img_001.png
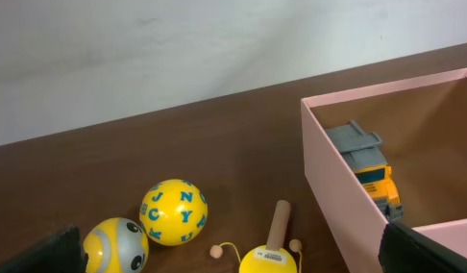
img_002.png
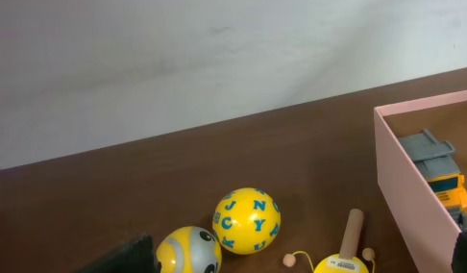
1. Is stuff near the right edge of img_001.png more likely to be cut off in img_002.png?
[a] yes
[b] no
a
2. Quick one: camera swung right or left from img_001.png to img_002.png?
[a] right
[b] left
b
